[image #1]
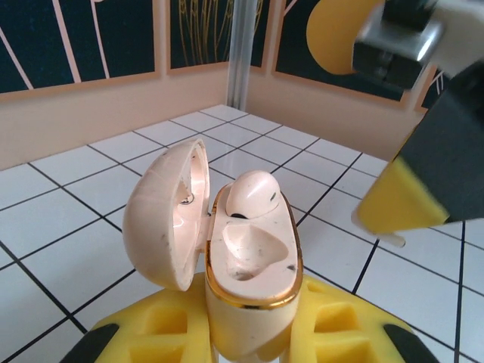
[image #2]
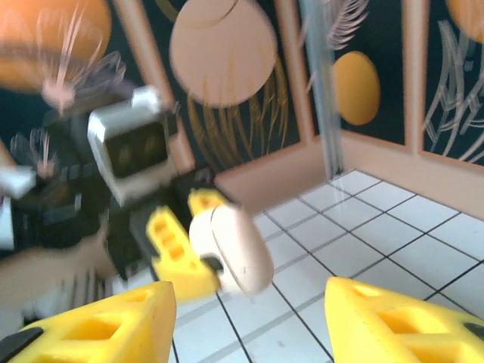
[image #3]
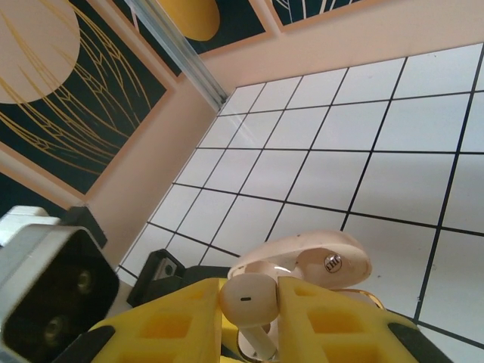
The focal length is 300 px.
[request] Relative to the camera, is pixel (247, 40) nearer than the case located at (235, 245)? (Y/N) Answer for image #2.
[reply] N.
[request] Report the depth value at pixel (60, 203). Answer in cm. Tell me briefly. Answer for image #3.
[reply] Maybe 58 cm.
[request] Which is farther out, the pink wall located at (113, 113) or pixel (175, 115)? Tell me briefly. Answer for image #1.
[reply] Pixel (175, 115), I'd say.
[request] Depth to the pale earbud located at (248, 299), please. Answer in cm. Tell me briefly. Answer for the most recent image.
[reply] Maybe 9 cm.
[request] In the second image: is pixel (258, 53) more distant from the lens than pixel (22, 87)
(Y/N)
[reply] Y.
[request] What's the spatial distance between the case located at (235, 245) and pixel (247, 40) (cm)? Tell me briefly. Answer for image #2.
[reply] 67 cm or so.
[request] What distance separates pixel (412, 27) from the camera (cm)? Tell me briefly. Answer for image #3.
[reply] It's 45 cm away.
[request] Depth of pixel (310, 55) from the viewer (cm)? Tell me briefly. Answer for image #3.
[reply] 58 cm, roughly.
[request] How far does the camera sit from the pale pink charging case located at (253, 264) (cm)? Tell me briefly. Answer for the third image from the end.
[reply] About 7 cm.
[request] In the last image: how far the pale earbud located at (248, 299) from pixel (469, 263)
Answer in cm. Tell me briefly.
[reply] roughly 29 cm
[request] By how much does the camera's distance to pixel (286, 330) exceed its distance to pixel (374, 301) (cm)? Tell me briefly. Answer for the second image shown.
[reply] The gap is 40 cm.
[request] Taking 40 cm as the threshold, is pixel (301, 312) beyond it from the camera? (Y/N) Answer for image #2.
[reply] Y.
